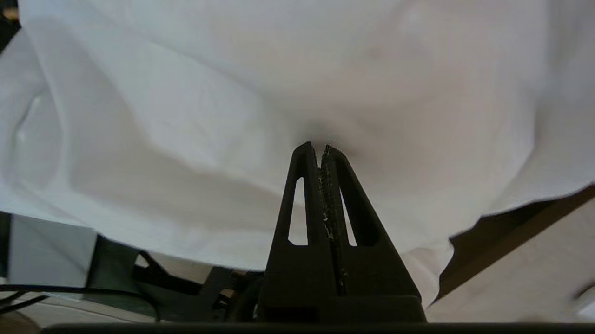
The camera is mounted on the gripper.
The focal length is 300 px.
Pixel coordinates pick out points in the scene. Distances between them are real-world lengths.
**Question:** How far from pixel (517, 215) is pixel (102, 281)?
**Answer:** Looks like 42.0 centimeters.

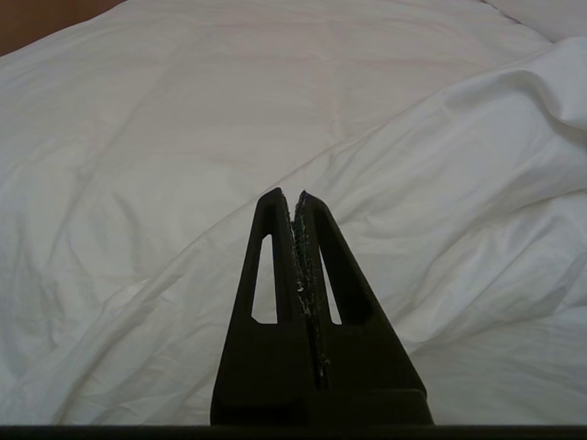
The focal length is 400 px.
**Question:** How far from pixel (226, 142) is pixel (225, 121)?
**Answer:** Looks like 6.0 centimeters.

